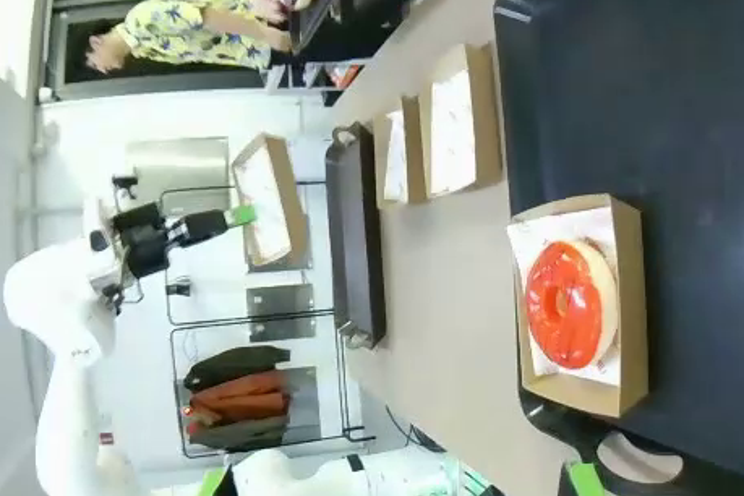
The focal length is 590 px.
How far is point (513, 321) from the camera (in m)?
0.567
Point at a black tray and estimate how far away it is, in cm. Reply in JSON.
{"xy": [649, 85], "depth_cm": 33.8}
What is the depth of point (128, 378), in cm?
419.4
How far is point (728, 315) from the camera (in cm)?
30.0
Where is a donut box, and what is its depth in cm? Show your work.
Position in the image: (587, 234)
Endpoints: (571, 198), (589, 411)
Size in the image = √((589 − 571)² + (411 − 198)²) = 214 px
Actual size ≈ 14.9 cm
Distance from the camera = focal length × actual size ÷ size in the image = 590 × 14.9 ÷ 214 = 41.1 cm
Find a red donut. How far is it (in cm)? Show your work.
Position in the image: (569, 290)
Endpoints: (571, 242), (571, 368)
Size in the image = 368 − 242 = 126 px
Actual size ≈ 9.1 cm
Distance from the camera = focal length × actual size ÷ size in the image = 590 × 9.1 ÷ 126 = 42.6 cm
